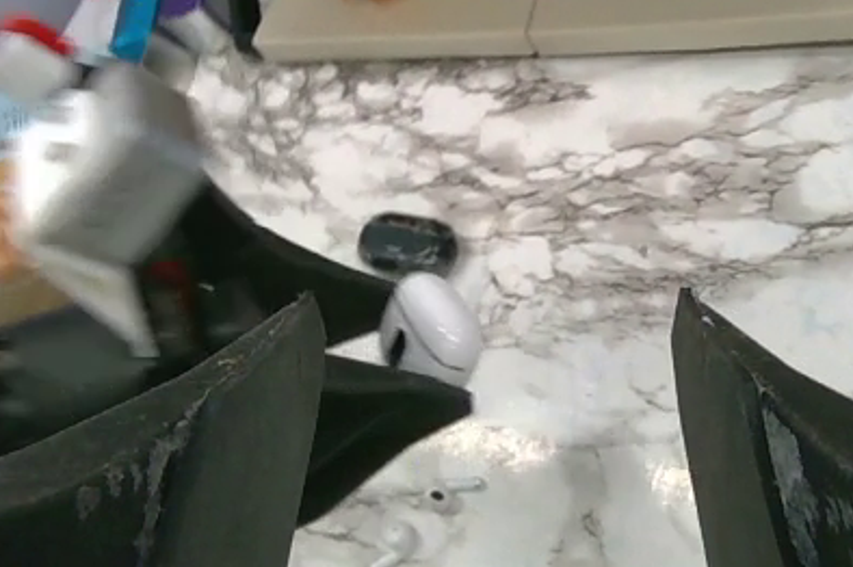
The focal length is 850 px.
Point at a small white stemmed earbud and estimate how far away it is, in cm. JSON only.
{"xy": [429, 330], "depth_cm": 32.3}
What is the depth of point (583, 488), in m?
0.438
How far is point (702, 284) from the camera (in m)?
0.467
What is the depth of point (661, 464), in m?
0.430
